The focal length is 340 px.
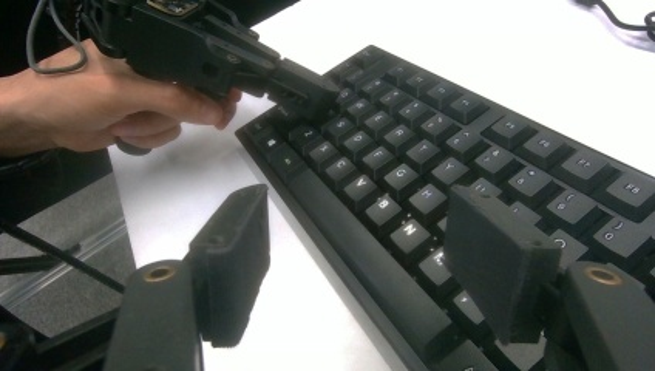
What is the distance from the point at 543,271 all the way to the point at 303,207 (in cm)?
12.9

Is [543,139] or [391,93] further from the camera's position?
[391,93]

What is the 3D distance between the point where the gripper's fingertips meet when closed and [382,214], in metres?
0.053

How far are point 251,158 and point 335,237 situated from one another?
0.107m

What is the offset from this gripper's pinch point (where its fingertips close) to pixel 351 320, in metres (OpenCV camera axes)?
(0.002, 0.052, 0.037)

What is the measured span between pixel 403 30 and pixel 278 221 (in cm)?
20.8

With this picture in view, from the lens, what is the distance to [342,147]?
0.661 ft

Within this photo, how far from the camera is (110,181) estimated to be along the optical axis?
1320 millimetres

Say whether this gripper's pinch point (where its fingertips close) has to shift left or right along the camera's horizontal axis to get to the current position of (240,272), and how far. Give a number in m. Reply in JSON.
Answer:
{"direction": "left", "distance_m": 0.028}

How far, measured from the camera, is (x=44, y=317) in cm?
103.0

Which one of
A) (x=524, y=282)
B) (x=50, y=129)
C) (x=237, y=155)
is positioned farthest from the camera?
(x=237, y=155)

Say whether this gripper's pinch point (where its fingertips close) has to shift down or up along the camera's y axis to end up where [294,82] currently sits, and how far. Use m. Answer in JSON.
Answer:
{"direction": "up", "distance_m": 0.071}

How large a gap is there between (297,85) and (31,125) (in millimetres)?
157

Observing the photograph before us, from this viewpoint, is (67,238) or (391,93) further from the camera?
(67,238)

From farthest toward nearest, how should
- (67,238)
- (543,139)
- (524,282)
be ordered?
1. (67,238)
2. (543,139)
3. (524,282)

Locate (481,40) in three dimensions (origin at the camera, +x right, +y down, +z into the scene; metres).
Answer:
(0.119, -0.111, 0.255)

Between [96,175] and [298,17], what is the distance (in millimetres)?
1131

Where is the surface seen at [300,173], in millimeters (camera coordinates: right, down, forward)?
(-15, -7, 197)

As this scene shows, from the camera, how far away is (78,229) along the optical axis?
1197 mm

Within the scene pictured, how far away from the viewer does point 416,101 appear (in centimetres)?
21.0

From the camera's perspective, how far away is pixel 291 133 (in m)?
0.220

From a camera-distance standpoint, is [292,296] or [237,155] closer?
[292,296]

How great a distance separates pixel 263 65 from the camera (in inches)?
7.49

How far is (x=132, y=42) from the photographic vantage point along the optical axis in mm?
168

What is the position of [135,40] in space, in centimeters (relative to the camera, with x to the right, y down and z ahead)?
(-9.6, -7.3, 16.7)

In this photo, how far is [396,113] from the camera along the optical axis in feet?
0.676

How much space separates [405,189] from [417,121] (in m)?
0.050
